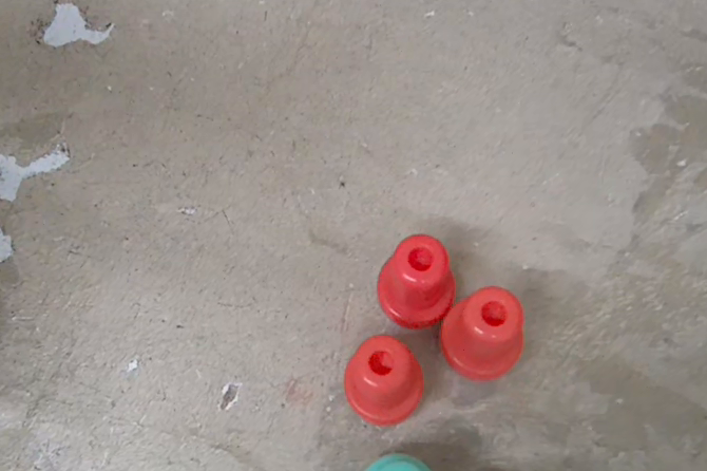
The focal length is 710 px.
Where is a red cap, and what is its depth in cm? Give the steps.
Pixel: (483, 327)
Opposite edges: (481, 289), (481, 379)
Span in pixels = 379 - 289 = 90 px
Real span ≈ 2.9 cm
Distance = focal length * real span / span in pixels = 710 * 2.9 / 90 = 22.9 cm
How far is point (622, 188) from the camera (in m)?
0.255
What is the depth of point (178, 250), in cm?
27.3
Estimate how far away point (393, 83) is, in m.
0.280
